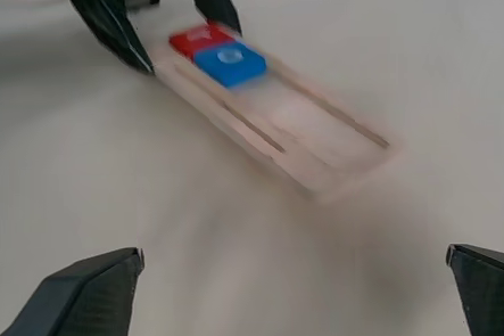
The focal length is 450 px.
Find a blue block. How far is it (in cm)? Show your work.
Position in the image: (230, 64)
Edge pixels: (206, 71), (260, 55)
Size in pixels = sqrt((260 - 206)^2 + (71 - 55)^2) = 56 px
Physical size: about 3.4 cm
Depth = focal length * physical size / size in pixels = 450 * 3.4 / 56 = 27.3 cm
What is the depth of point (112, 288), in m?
0.085
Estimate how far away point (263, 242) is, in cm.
22.2
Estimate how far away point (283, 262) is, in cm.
21.6
